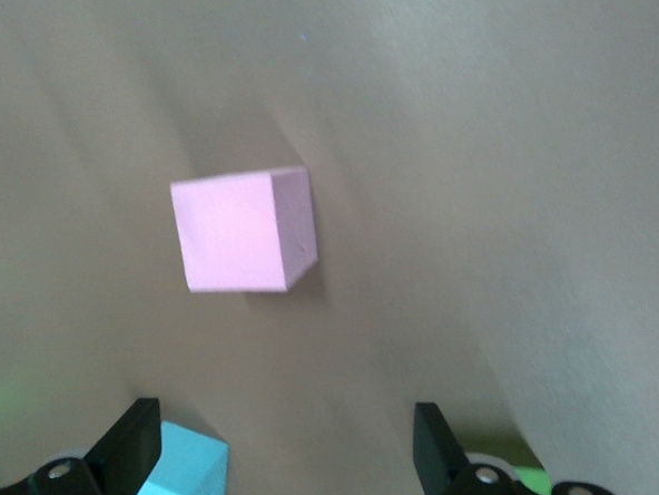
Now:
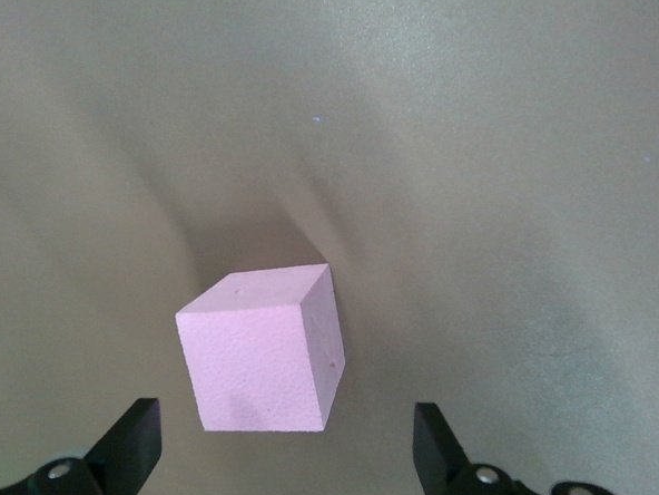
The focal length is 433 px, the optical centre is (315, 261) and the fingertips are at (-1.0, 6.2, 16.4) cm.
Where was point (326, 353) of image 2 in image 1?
[297, 236]
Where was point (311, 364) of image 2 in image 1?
[278, 229]
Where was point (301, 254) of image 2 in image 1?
[284, 158]
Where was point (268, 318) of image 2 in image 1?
[245, 187]
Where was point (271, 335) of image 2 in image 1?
[246, 202]
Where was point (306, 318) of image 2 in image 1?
[277, 191]
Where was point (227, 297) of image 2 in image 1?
[215, 178]
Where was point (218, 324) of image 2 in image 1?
[204, 192]
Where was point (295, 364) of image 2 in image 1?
[265, 228]
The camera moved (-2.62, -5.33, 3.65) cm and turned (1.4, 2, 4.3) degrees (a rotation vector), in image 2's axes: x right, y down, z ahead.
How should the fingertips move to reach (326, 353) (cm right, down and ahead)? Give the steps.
Match in image 1: (297, 236)
Lens distortion: small
Corrected for the turn = (297, 236) rotated by (-1.4, -2, -4.3) degrees = (280, 249)
Shift in y = 249 - 353 = -104 px
Pixels from centre = 249 - 261 = -12 px
Depth = (focal length * move down - pixels from centre * move ahead) / shift = (433 * (-5.33) - (-12) * 3.65) / (-104) = (-2307.89 - (-43.8)) / (-104) = -2264.09 / (-104) = 21.8 cm
Right of the camera = (x - centre x) * depth / focal length = (326 - 315) * 21.8 / 433 = 0.6 cm
Down from the camera = (y - centre y) * depth / focal length = (353 - 261) * 21.8 / 433 = 4.6 cm
From the fingertips = (right, down, depth) - fingertips = (0.6, 4.6, 21.8) - (-1.0, 6.2, 16.4) = (1.6, -1.6, 5.4) cm
If I closed now, would that point be between the fingertips? no
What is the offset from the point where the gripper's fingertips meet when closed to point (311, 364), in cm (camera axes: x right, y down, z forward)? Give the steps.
Match in image 1: (278, 229)
Lens distortion: small
Corrected for the turn = (278, 229) rotated by (-1.4, -2, -4.3) degrees = (261, 243)
Shift in y = 243 - 364 = -121 px
Pixels from centre = 243 - 261 = -18 px
Depth = (focal length * move down - pixels from centre * move ahead) / shift = (433 * (-5.33) - (-18) * 3.65) / (-121) = (-2307.89 - (-65.7)) / (-121) = -2242.19 / (-121) = 18.5 cm
Right of the camera = (x - centre x) * depth / focal length = (311 - 315) * 18.5 / 433 = -0.2 cm
Down from the camera = (y - centre y) * depth / focal length = (364 - 261) * 18.5 / 433 = 4.4 cm
From the fingertips = (right, down, depth) - fingertips = (-0.2, 4.4, 18.5) - (-1.0, 6.2, 16.4) = (0.8, -1.8, 2.1) cm
If I closed now, would that point be between the fingertips? no
